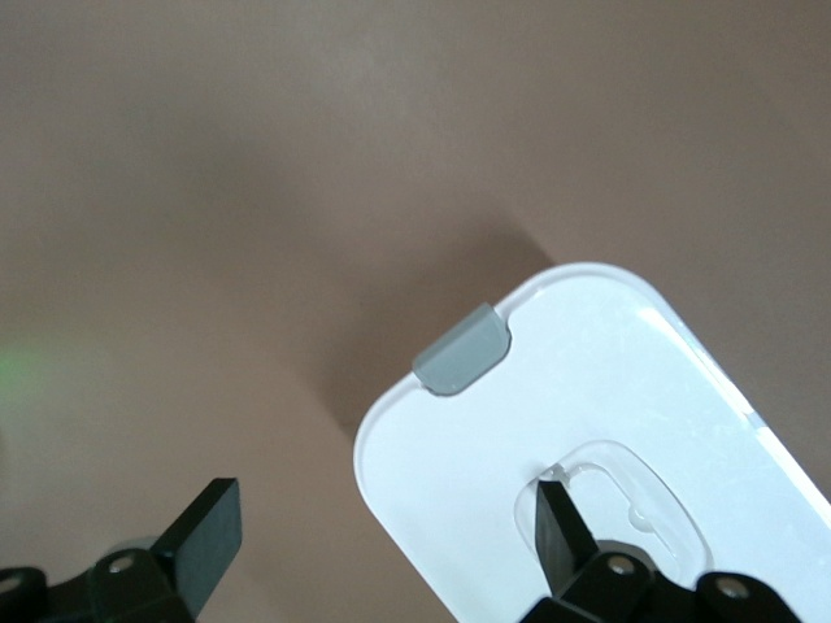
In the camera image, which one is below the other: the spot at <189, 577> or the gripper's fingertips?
the spot at <189, 577>

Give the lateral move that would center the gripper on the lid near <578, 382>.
110 mm right

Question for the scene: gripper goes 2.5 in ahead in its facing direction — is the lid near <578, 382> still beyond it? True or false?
true

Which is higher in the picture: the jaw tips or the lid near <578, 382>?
the lid near <578, 382>

